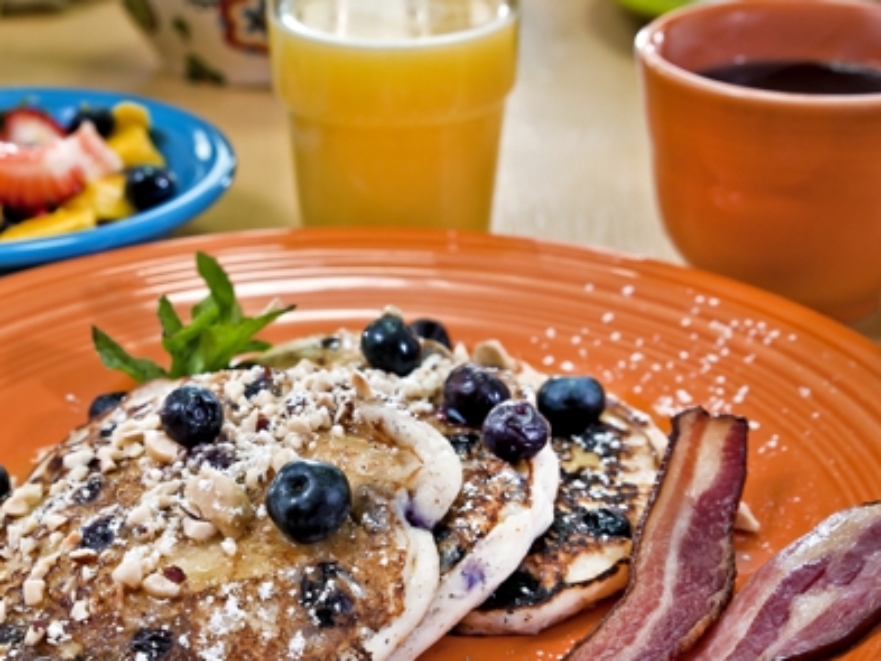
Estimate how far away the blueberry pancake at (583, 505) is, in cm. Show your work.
Edges: (636, 409), (518, 635)
True span ≈ 5.5 cm
Span in the image = √((636 - 518)² + (635 - 409)²) = 255 px
Focal length ≈ 1930 px
Distance from the camera = focal length × true span / span in the image = 1930 × 5.5 / 255 = 41.6 cm
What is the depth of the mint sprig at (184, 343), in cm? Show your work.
Edges: (92, 336), (294, 307)
True span ≈ 5.0 cm
Span in the image = √((294 - 92)² + (336 - 307)²) = 204 px
Distance from the camera = focal length × true span / span in the image = 1930 × 5.0 / 204 = 47.3 cm
